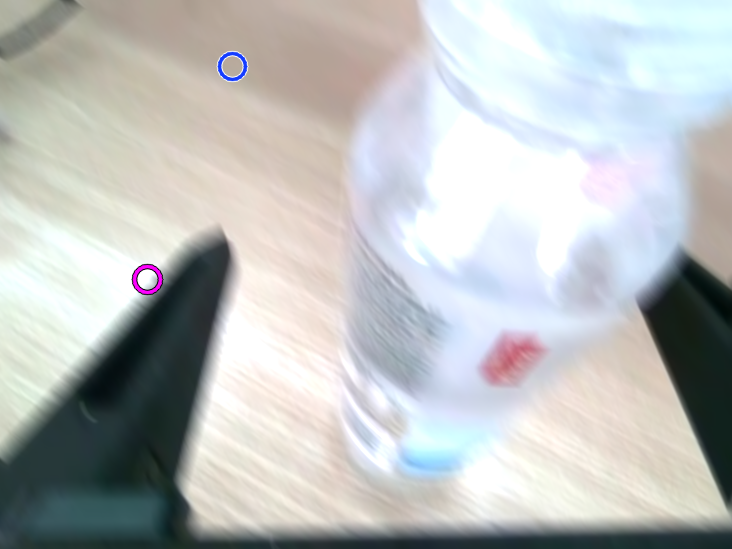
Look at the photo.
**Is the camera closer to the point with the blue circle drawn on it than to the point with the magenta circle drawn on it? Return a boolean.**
False

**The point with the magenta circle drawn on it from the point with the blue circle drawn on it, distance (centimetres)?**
15.5 cm.

